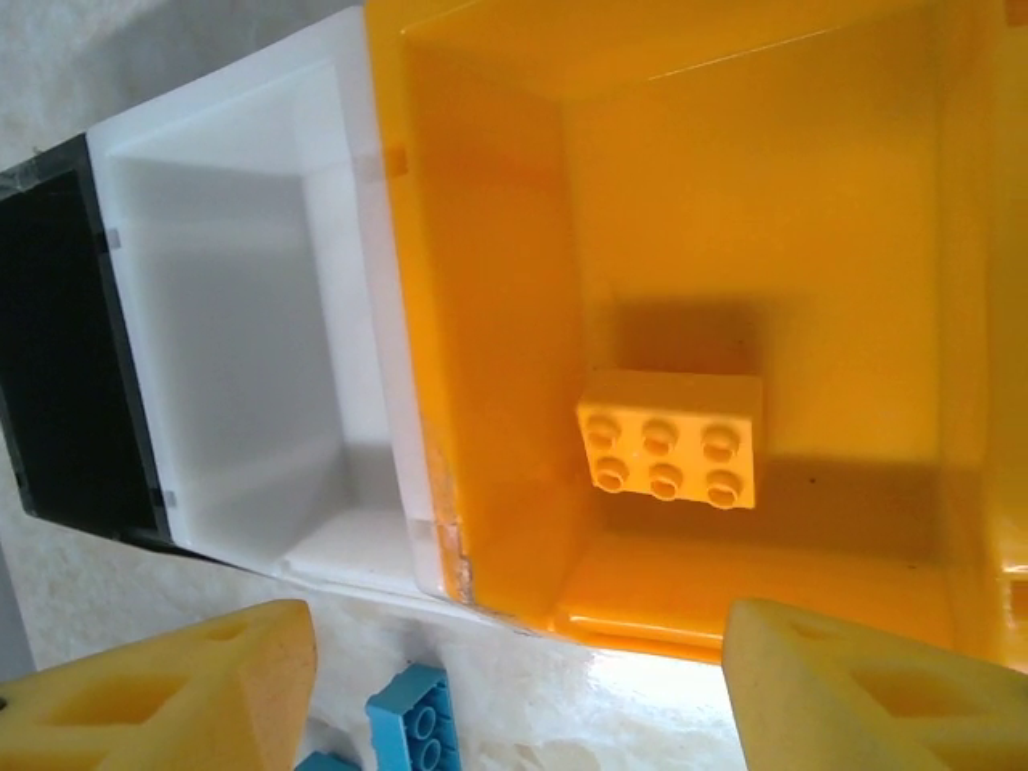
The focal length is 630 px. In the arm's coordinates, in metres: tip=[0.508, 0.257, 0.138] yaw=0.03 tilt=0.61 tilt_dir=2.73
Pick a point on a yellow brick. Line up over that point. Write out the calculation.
Yellow brick: pixel (672, 437)
Spot straight below the gripper: (693, 467)
Error right in the image ≈ -0.006 m
Error up in the image ≈ 0.008 m
Image right, in the arm's axes = (cos(yaw), sin(yaw)) = (cos(0.03), sin(0.03)) = (1.000, 0.030)
Image up, in the arm's axes = (-sin(yaw), cos(yaw)) = (-0.030, 1.000)
Move = error right * image right + error up * image up = -0.006 * (1.000, 0.030) + 0.008 * (-0.030, 1.000) = (-0.006, 0.008) m
Target = tip + move = (0.508, 0.257) + (-0.006, 0.008) = (0.502, 0.265) m
Length of the move = sqrt((-0.006)^2 + 0.008^2) = 0.010 m
Lined up before moving (within 0.02 m)? 0.010 < 0.02, so yes
